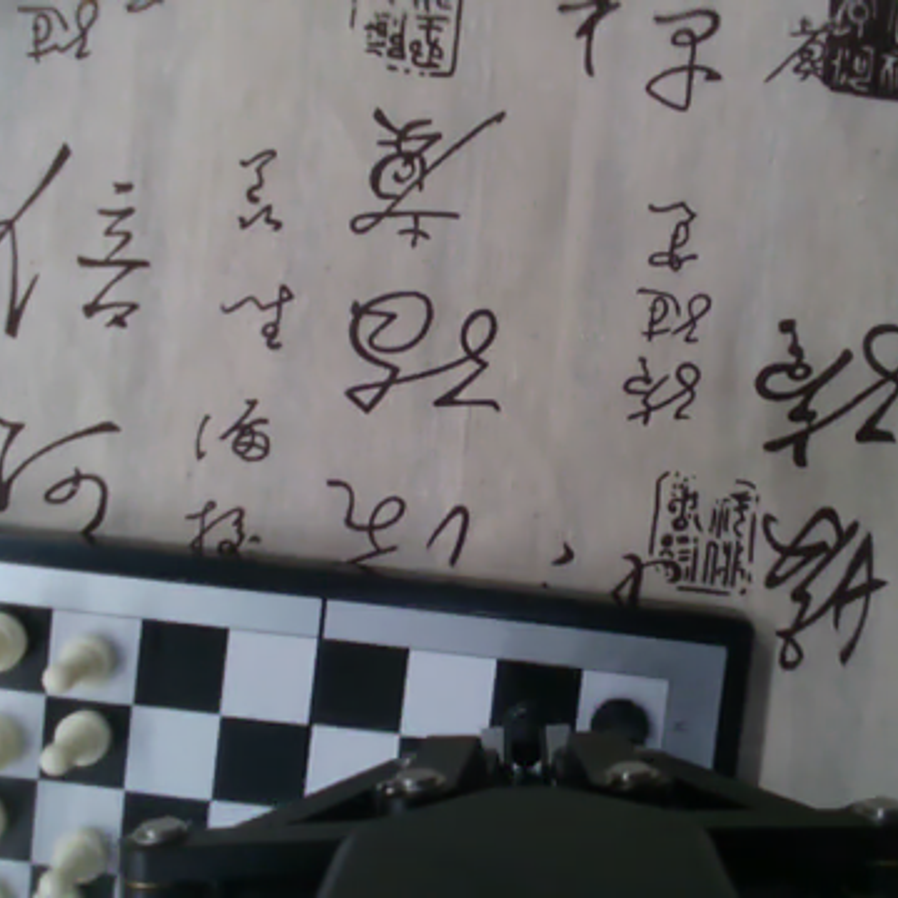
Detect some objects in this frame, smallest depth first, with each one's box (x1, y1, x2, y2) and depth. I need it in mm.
1. white chess piece: [40, 708, 112, 776]; 285 mm
2. white chess piece: [42, 634, 117, 693]; 285 mm
3. black chess piece: [589, 698, 651, 746]; 289 mm

